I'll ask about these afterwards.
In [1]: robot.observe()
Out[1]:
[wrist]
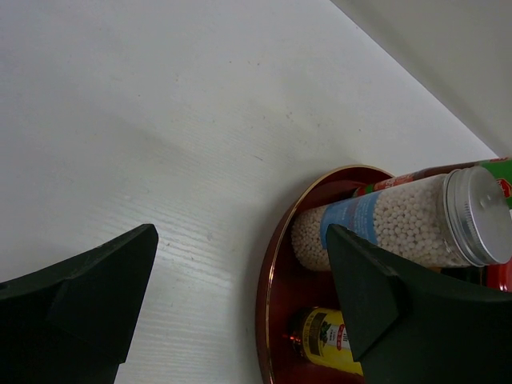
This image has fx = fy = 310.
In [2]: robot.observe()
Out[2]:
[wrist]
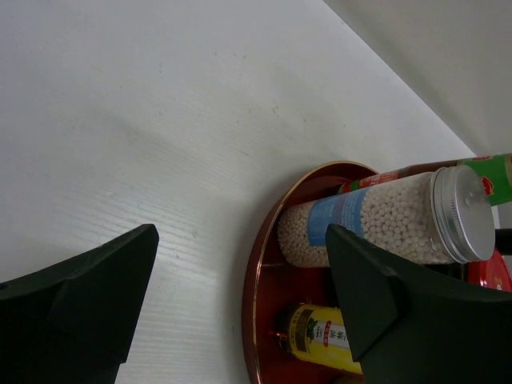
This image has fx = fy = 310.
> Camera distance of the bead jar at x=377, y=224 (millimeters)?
201 mm
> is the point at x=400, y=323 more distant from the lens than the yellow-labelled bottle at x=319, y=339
nope
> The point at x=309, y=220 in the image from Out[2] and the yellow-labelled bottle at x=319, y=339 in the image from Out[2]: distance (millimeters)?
87 mm
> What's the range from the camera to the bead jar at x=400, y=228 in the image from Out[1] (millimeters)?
194 mm
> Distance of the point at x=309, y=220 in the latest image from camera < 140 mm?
nope
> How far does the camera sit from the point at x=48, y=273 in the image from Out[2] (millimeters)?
86 mm
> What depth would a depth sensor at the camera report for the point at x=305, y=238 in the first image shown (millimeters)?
264 mm
